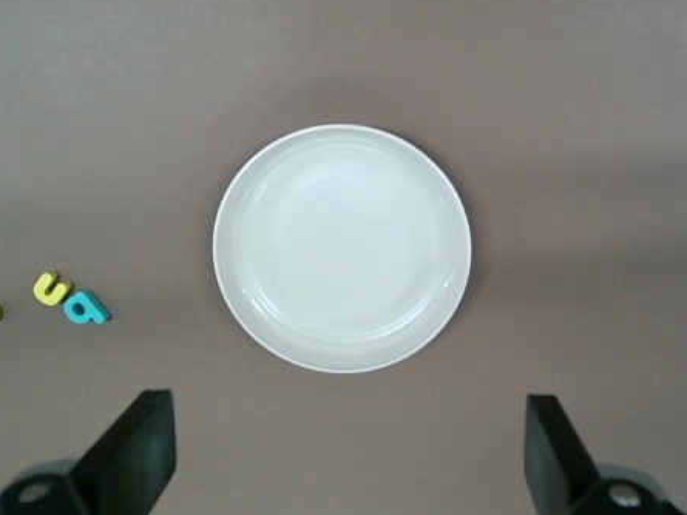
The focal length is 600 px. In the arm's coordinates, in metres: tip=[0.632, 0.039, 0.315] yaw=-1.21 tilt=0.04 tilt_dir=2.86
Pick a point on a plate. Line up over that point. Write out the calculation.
Plate: pixel (345, 245)
Spot straight below the gripper: (385, 208)
Gap right in the image ≈ -0.033 m
Gap up in the image ≈ -0.030 m
Image right, in the arm's axes = (cos(yaw), sin(yaw)) = (cos(-1.21), sin(-1.21)) = (0.353, -0.936)
Image up, in the arm's axes = (-sin(yaw), cos(yaw)) = (0.936, 0.353)
Move = gap right * image right + gap up * image up = -0.033 * (0.353, -0.936) + (-0.030) * (0.936, 0.353) = (-0.040, 0.020) m
Target = tip + move = (0.632, 0.039) + (-0.040, 0.020) = (0.592, 0.059) m
Distance to move = sqrt((-0.040)^2 + 0.020^2) = 0.045 m
Lined up before the move (within 0.02 m)? 0.045 >= 0.02, so no
